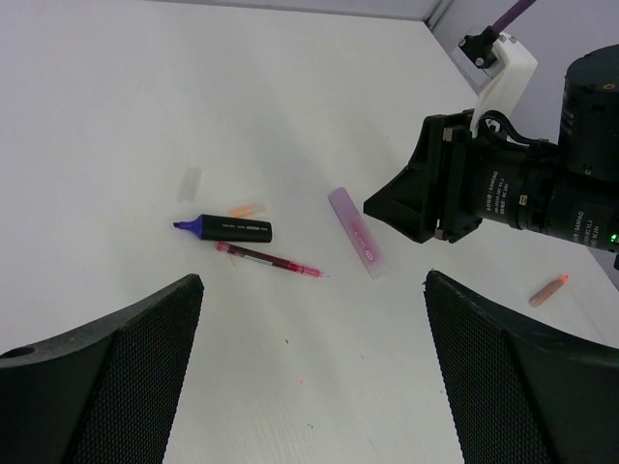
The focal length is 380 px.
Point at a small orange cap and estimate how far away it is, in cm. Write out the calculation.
Pixel: (249, 209)
Endpoints: (229, 215), (264, 206)
Size in pixels = √((264 − 229)² + (215 − 206)²) = 36 px
Physical size ≈ 4.1 cm
Distance from the camera = focal length × physical size / size in pixels = 380 × 4.1 / 36 = 43.3 cm
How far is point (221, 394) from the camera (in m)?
0.33
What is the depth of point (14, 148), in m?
0.35
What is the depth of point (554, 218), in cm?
24.3
